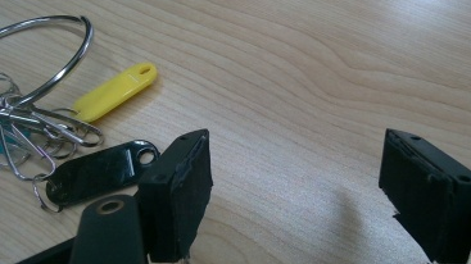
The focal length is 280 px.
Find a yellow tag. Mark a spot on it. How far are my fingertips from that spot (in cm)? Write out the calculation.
Where the fingertips would meet: pixel (293, 147), depth ≈ 11.2 cm
Yellow tag: pixel (100, 100), depth ≈ 14.0 cm
Ahead = object depth − fingertip depth = 14.0 − 11.2 = 2.8 cm
Right of the fingertips ≈ -9.5 cm
Down from the fingertips ≈ -2.2 cm
Straight-line distance = √(ahead² + right² + down²) = √(2.8² + (-9.5)² + (-2.2)²) = 10.1 cm
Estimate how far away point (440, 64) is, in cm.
16.5
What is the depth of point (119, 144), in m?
0.135
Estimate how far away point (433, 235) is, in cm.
7.2
